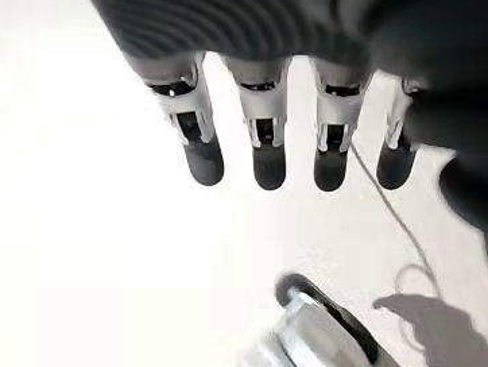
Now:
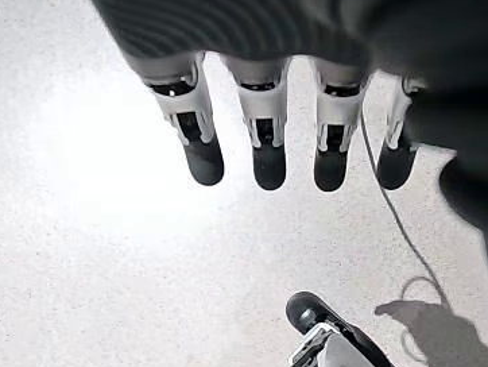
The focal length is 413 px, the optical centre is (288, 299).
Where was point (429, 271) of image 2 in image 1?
[426, 266]
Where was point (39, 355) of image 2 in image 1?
[35, 355]
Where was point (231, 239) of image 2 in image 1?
[225, 234]
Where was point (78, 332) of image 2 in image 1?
[74, 331]
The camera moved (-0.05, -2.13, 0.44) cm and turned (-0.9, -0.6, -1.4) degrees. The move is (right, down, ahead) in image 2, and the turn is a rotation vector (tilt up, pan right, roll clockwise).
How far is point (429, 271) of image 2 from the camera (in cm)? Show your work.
Match in image 1: (426, 266)
Lens distortion: small
Corrected for the turn = (426, 266) rotated by (0.9, 0.6, 1.4) degrees = (432, 263)
Parallax in y = 263 - 271 = -8 px, too small to triangulate
Estimated depth ≈ 65.8 cm
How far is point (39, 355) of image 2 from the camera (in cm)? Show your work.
Match in image 1: (35, 355)
Lens distortion: too large to triangulate
Estimated depth ≈ 65.7 cm
